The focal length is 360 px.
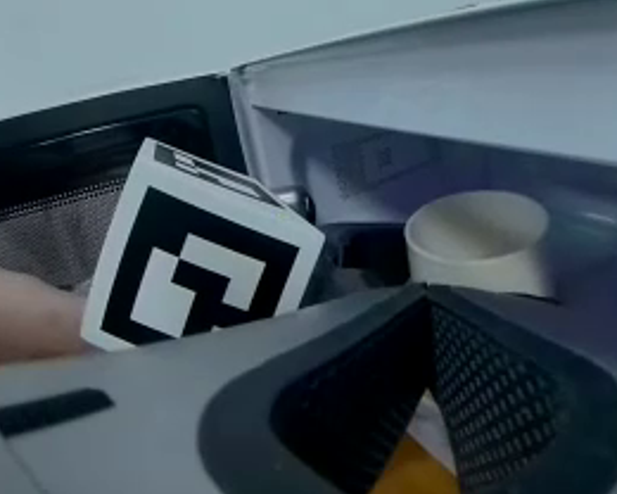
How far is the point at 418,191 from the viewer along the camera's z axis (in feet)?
1.294

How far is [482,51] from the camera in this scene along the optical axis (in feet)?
0.207

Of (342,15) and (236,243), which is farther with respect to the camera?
(342,15)

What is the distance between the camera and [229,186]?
13.9cm

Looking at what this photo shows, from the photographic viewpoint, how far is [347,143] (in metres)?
0.340

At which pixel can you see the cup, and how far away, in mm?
(480, 233), 216 mm

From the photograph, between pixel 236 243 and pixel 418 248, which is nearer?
pixel 236 243

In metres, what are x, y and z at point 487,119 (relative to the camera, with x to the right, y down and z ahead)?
(0.041, -0.028, 0.072)

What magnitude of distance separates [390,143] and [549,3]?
32.9 centimetres

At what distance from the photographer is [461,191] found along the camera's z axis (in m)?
0.411

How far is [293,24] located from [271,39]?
121 millimetres

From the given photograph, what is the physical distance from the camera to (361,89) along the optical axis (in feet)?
0.380

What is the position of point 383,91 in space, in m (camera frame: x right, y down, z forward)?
(0.022, -0.048, 0.105)

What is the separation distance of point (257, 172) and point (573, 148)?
262 mm

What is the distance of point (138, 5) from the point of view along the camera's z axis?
147.9 centimetres

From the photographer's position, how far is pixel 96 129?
25.2cm

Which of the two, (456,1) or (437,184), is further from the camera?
(456,1)

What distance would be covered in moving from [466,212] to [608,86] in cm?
18.2
